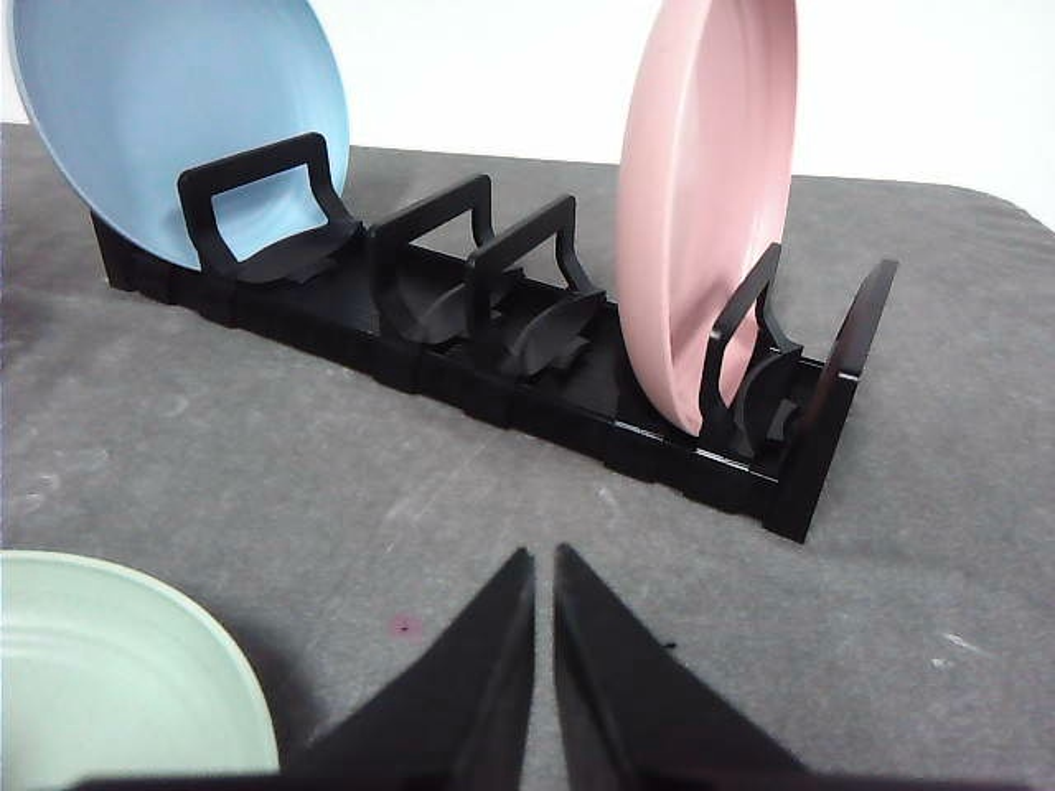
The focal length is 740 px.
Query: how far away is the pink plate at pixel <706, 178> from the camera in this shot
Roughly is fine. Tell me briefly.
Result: The camera is 35 centimeters from the pink plate at pixel <706, 178>.
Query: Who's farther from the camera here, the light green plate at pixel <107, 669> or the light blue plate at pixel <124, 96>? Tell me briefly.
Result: The light blue plate is deeper.
